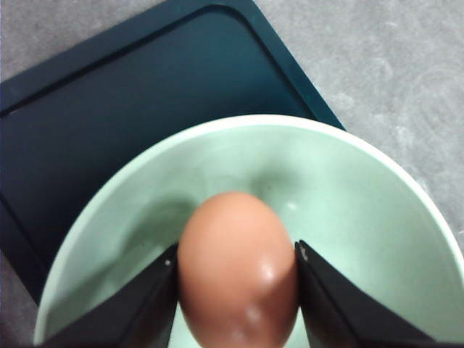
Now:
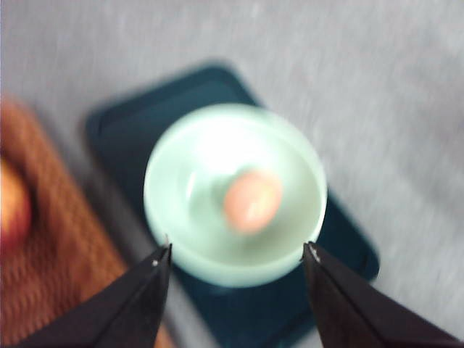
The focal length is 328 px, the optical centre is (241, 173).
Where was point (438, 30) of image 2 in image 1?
out of view
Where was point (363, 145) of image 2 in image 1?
out of view
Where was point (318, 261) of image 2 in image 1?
on the gripper
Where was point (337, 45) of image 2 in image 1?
out of view
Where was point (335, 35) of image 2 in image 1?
out of view
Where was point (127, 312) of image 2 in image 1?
on the gripper
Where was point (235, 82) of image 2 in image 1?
[252, 34]
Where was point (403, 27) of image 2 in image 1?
out of view
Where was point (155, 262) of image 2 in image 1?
on the gripper
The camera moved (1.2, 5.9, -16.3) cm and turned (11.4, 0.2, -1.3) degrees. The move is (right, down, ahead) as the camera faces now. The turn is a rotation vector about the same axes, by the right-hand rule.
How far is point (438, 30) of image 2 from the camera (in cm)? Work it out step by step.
In image 1: out of view, so can't triangulate
Depth by eye ≈ 45.5 cm
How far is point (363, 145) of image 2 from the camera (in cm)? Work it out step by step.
In image 1: out of view, so can't triangulate
Depth by eye ≈ 35.9 cm
